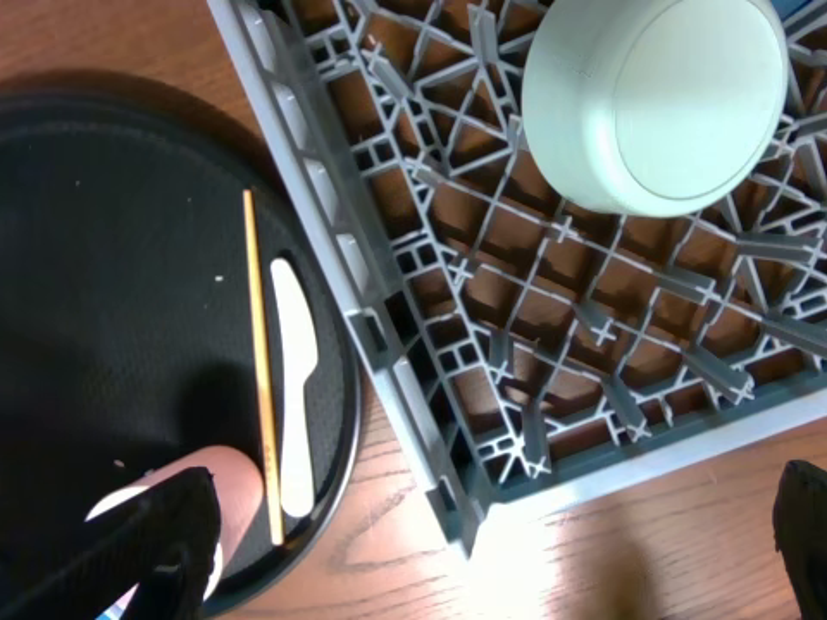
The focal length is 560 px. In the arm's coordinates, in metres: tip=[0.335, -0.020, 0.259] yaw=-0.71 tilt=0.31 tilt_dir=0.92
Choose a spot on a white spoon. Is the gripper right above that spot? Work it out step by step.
White spoon: at (295, 317)
Spot straight below the gripper: (501, 313)
Error right in the picture ≈ -0.132 m
Error up in the picture ≈ -0.004 m
Picture right, in the arm's axes = (cos(yaw), sin(yaw)) = (cos(-0.71), sin(-0.71)) = (0.758, -0.652)
Picture up, in the arm's axes = (-sin(yaw), cos(yaw)) = (0.652, 0.758)
Move = error right · picture right + error up · picture up = -0.132 · (0.758, -0.652) + (-0.004) · (0.652, 0.758) = (-0.103, 0.083) m
New position = tip + move = (0.335, -0.020) + (-0.103, 0.083) = (0.232, 0.063) m
Length of the move = √((-0.103)² + 0.083²) = 0.132 m
Lined up (within 0.02 m)? 0.132 ≥ 0.02, so no
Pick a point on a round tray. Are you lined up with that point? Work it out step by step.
Round tray: at (100, 316)
Spot straight below the gripper: (501, 313)
Error right in the picture ≈ -0.266 m
Error up in the picture ≈ -0.004 m
Picture right, in the arm's axes = (cos(yaw), sin(yaw)) = (cos(-0.71), sin(-0.71)) = (0.758, -0.652)
Picture up, in the arm's axes = (-sin(yaw), cos(yaw)) = (0.652, 0.758)
Move = error right · picture right + error up · picture up = -0.266 · (0.758, -0.652) + (-0.004) · (0.652, 0.758) = (-0.204, 0.170) m
New position = tip + move = (0.335, -0.020) + (-0.204, 0.170) = (0.131, 0.150) m
Length of the move = √((-0.204)² + 0.170²) = 0.266 m
Lined up (within 0.02 m)? 0.266 ≥ 0.02, so no
